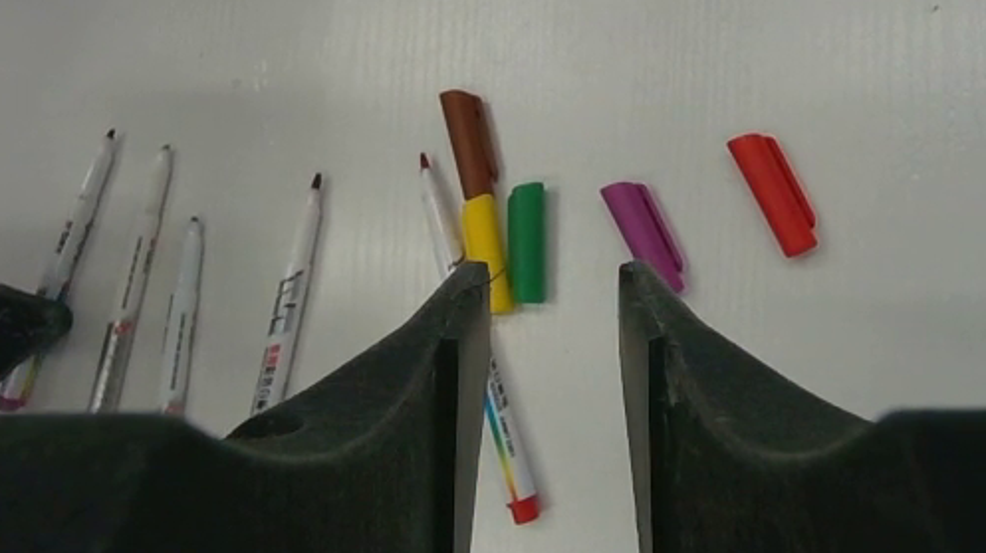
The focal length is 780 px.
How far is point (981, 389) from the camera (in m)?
0.226
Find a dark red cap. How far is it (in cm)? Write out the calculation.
Pixel: (758, 155)
Edges: (748, 136), (808, 250)
Size in pixels = sqrt((808 - 748)^2 + (250 - 136)^2) = 129 px
Actual size: about 4.0 cm
Depth = focal length * actual size / size in pixels = 780 * 4.0 / 129 = 24.2 cm
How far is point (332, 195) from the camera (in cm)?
30.7
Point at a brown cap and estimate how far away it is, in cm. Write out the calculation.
Pixel: (463, 110)
Edges: (458, 89), (483, 193)
Size in pixels = sqrt((483 - 458)^2 + (193 - 89)^2) = 107 px
Actual size: about 4.0 cm
Depth = focal length * actual size / size in pixels = 780 * 4.0 / 107 = 29.2 cm
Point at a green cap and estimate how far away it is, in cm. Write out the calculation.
Pixel: (526, 213)
Edges: (527, 183), (527, 302)
Size in pixels = 302 - 183 = 119 px
Actual size: about 4.1 cm
Depth = focal length * actual size / size in pixels = 780 * 4.1 / 119 = 26.9 cm
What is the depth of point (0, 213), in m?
0.365
